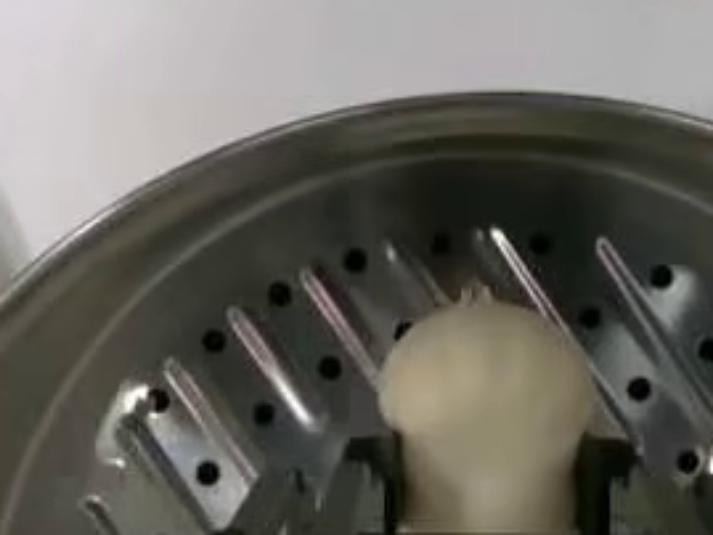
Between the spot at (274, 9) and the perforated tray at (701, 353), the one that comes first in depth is the perforated tray at (701, 353).
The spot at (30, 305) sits 18 centimeters from the camera.
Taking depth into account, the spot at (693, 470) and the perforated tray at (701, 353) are 3 centimeters apart.
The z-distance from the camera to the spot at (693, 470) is 24 centimeters.
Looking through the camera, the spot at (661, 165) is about 22 centimeters away.
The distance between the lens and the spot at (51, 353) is 22 centimeters.
